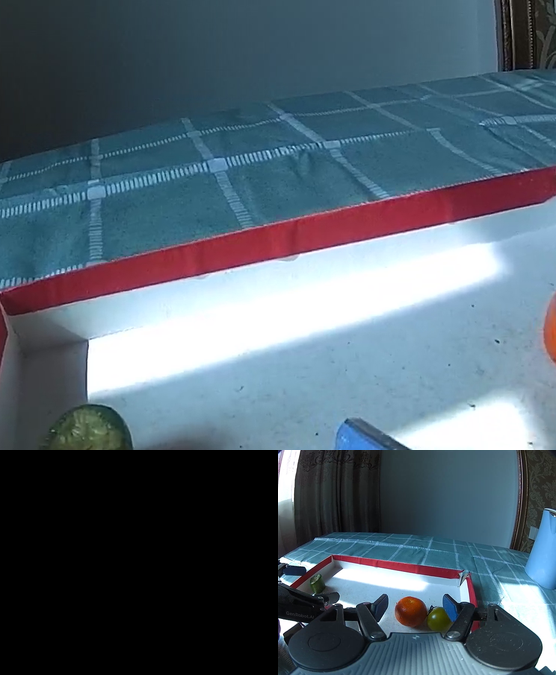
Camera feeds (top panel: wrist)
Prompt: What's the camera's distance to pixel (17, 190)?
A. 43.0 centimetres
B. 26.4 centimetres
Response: A

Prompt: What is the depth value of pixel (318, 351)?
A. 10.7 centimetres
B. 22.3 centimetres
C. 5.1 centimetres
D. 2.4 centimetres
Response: B

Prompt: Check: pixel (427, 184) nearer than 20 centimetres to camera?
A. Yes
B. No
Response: B

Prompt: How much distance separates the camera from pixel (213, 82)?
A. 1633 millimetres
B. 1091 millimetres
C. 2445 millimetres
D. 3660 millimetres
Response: B

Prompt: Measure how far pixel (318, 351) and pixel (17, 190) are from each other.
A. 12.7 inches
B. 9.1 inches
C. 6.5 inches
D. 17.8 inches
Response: A

